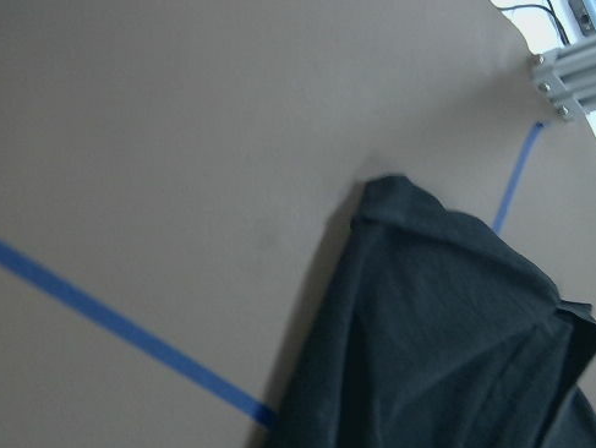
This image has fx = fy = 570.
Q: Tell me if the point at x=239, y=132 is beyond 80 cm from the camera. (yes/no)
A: no
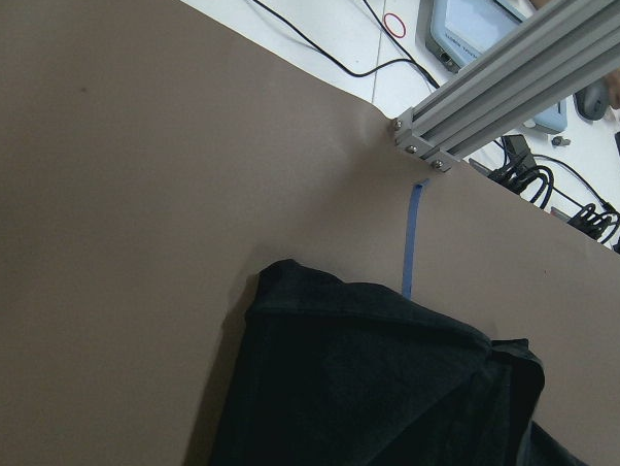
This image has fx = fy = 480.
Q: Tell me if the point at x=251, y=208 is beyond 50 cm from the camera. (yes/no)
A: no
